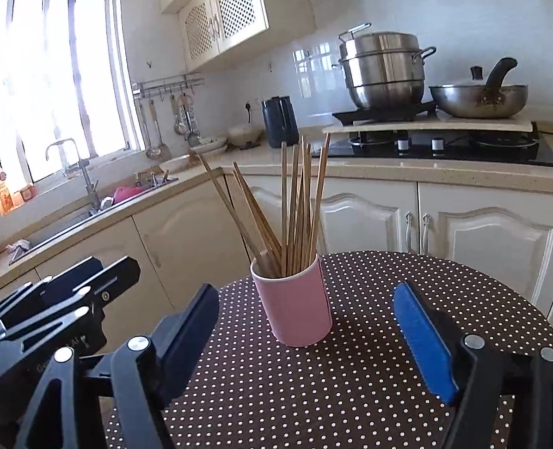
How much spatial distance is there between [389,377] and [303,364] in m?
0.102

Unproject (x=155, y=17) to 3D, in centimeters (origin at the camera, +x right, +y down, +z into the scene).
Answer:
(-78.2, -123.0, 128.4)

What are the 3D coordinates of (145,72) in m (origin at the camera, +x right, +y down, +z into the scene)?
(-0.779, -0.853, 1.354)

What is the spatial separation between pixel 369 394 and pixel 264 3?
1306 mm

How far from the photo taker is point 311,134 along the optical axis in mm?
1348

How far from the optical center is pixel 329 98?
132.2cm

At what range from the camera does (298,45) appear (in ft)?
4.190

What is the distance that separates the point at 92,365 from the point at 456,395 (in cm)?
11.5

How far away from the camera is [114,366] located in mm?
68

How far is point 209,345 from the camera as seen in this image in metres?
0.374

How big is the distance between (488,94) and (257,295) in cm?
68.8

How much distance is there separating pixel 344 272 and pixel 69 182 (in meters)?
1.427

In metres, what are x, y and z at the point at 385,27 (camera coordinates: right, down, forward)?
(0.443, -0.839, 0.931)

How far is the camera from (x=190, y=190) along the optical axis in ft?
3.592

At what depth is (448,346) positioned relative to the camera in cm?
7.1

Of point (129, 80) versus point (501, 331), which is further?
point (129, 80)

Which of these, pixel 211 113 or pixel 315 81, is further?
pixel 211 113

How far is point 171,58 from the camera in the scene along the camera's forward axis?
1.428 meters

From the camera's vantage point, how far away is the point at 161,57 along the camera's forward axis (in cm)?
138.7

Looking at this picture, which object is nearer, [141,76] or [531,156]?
[531,156]

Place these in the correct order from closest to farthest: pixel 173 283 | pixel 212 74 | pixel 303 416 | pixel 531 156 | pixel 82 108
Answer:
1. pixel 303 416
2. pixel 531 156
3. pixel 173 283
4. pixel 82 108
5. pixel 212 74

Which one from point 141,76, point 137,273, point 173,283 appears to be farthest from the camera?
point 141,76

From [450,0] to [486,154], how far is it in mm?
701
